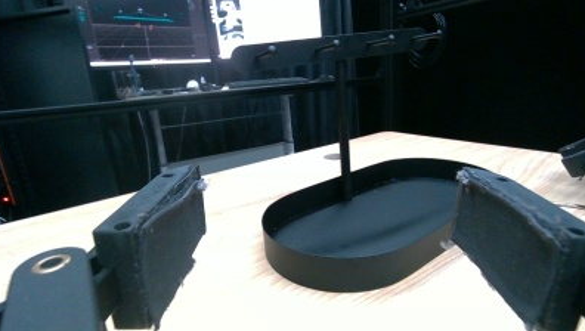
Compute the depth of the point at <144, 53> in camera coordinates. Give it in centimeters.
That's 132.3cm.

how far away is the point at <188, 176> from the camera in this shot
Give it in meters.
Approximately 0.089m.

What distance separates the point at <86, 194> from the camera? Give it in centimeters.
148.5cm from the camera.

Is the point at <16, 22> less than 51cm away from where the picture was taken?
no

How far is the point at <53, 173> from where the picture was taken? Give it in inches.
The camera is 56.0in from the point at <53, 173>.

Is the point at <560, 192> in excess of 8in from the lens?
yes

